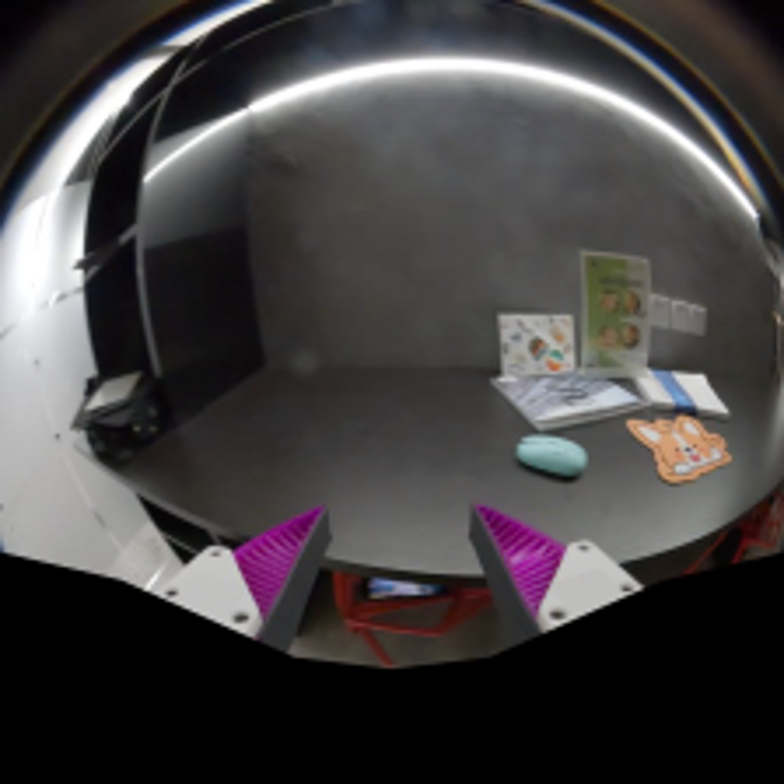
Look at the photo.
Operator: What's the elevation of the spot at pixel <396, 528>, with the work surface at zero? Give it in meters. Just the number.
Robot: 0.000
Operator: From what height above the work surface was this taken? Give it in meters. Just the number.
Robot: 0.271
